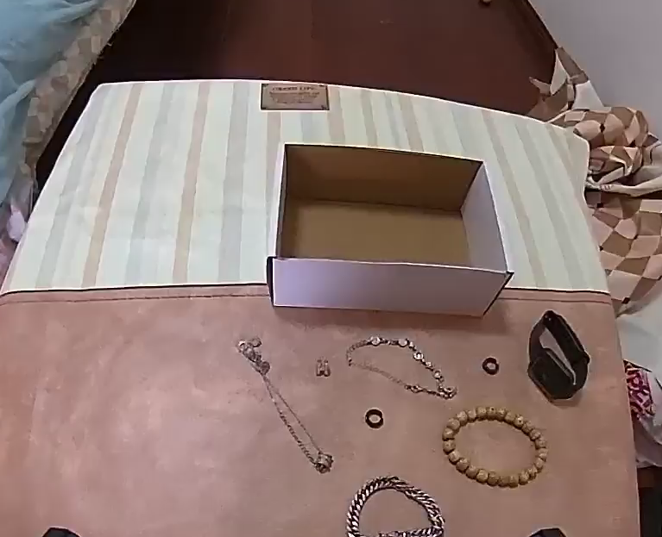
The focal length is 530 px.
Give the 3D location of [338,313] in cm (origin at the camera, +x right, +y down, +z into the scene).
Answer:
(0.6, 3.7, 43.3)

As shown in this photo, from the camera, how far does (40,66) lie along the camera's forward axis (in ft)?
1.797

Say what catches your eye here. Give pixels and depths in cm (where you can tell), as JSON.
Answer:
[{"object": "bench", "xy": [142, 483], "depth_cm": 34.1}, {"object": "box", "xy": [383, 228], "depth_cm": 48.2}, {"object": "chain", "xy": [394, 517]}]

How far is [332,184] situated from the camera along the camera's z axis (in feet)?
1.564

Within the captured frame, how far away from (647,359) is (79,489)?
809mm

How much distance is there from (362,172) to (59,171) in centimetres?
31.3

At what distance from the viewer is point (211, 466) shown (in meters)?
0.353

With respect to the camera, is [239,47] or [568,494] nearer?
[568,494]

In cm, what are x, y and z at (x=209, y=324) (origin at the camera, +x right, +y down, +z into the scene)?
(-9.8, 4.4, 41.8)

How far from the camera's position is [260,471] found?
13.96 inches

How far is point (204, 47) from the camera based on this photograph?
1397 millimetres

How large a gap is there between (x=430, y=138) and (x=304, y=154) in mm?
180

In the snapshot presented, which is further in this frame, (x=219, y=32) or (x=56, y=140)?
(x=219, y=32)

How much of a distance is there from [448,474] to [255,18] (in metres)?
1.510

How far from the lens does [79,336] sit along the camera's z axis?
1.317 ft

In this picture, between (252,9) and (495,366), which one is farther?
(252,9)

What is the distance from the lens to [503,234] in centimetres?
40.5

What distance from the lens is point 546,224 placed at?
0.513 meters
